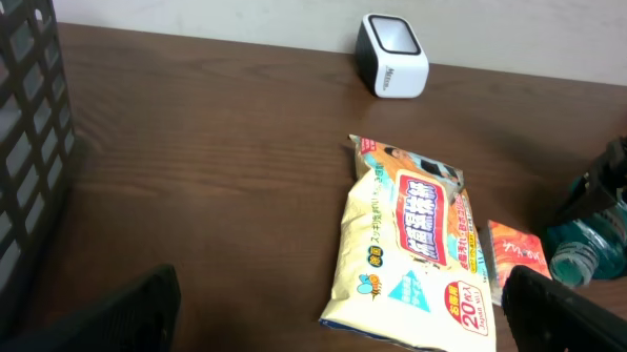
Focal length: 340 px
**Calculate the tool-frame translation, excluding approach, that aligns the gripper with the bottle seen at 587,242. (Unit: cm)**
Move the gripper 22.9 centimetres right and 12.9 centimetres down.

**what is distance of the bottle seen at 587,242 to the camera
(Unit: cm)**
Roughly 31.0 centimetres.

